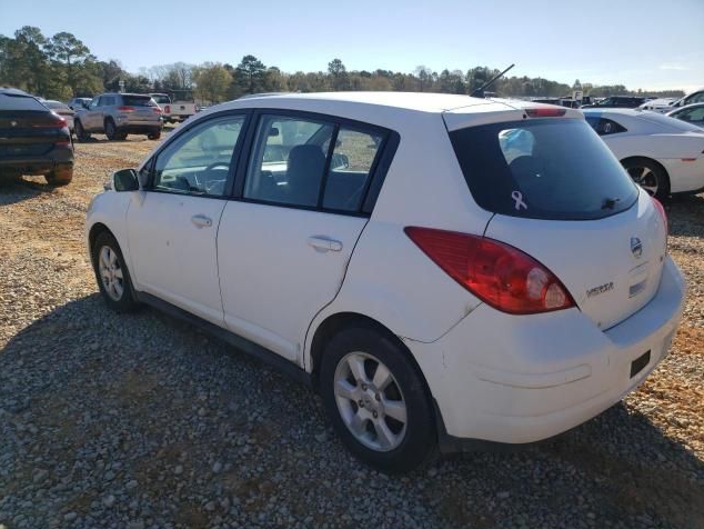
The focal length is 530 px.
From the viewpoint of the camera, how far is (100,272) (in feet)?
15.0

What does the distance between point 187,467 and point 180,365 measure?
1.12 meters

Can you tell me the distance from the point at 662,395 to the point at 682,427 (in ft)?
1.07

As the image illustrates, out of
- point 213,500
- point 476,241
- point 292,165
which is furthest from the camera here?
point 292,165

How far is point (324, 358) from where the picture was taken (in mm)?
2657

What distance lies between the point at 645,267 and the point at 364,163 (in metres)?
1.39

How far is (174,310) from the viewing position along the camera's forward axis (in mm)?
3779

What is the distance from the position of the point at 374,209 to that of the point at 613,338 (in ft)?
3.76

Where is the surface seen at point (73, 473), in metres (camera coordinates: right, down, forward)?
(-1.36, 1.03, 2.62)

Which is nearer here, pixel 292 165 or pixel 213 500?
pixel 213 500

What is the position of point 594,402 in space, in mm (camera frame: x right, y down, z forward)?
(987, 563, 2173)

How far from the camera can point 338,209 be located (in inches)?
101

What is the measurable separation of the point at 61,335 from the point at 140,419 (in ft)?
5.09

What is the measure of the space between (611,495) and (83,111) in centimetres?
2463

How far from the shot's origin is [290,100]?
118 inches

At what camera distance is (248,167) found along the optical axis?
3099 mm

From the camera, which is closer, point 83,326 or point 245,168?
point 245,168

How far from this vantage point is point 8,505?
2.42 m

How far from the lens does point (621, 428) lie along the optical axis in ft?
9.41

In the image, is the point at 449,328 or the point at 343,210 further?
the point at 343,210

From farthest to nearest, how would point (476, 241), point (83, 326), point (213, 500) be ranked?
point (83, 326) → point (213, 500) → point (476, 241)

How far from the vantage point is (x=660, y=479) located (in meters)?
2.50

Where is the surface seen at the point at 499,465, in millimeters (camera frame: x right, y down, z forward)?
(724, 986, 2625)
